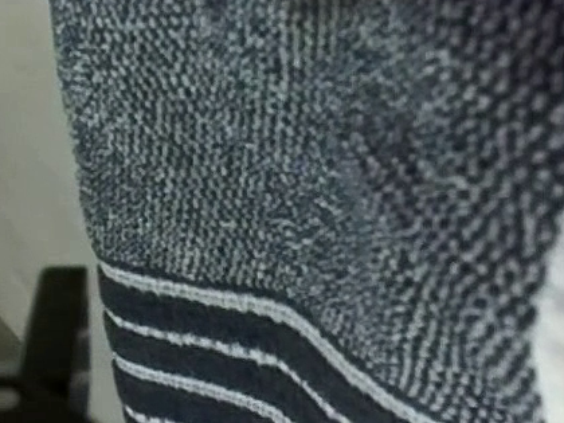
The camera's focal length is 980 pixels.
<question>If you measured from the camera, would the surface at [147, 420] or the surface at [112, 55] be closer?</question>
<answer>That would be the surface at [112, 55].</answer>
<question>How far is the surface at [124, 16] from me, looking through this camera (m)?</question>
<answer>0.229 m, roughly.</answer>
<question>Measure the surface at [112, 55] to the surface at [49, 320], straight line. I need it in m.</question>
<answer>Around 0.116 m.</answer>
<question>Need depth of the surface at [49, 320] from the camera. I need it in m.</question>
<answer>Maybe 0.134 m.</answer>
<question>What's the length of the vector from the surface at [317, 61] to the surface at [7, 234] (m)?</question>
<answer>Close to 0.336 m.</answer>
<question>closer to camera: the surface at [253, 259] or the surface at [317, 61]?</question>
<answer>Closer: the surface at [317, 61]</answer>
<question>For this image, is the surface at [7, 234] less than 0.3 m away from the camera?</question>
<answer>No</answer>
